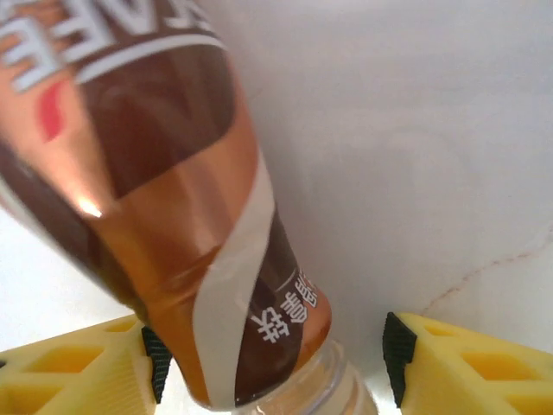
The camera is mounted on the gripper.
Sideways distance, fingertips to the brown-labelled bottle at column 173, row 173? Measure in millimeters. Format: JSON Count right as positive. -> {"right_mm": -18}
